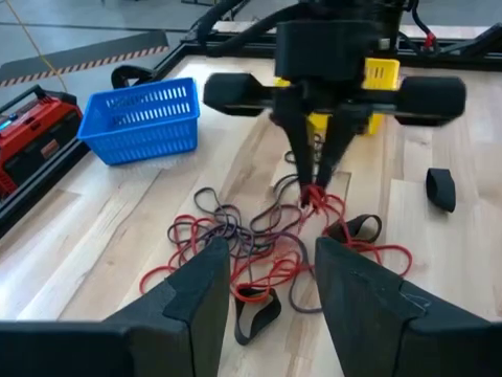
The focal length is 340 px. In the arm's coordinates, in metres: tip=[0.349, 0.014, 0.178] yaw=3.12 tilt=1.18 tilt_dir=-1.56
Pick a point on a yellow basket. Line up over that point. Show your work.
Yellow basket: pixel (382, 68)
Where the gripper would land: below the image
Offset right in the image ≈ 0.175 m
Offset up in the image ≈ 0.391 m
Image right, in the arm's axes = (cos(yaw), sin(yaw)) = (cos(3.12), sin(3.12)) = (-1.000, 0.022)
Image up, in the arm's axes = (-sin(yaw), cos(yaw)) = (-0.022, -1.000)
Move = offset right · image right + offset up · image up = 0.175 · (-1.000, 0.022) + 0.391 · (-0.022, -1.000) = (-0.184, -0.387) m
Target = tip + move = (0.349, 0.014) + (-0.184, -0.387) = (0.165, -0.373) m
Length of the move = √((-0.184)² + (-0.387)²) = 0.429 m
Lined up already (within 0.02 m)? 0.429 ≥ 0.02, so no
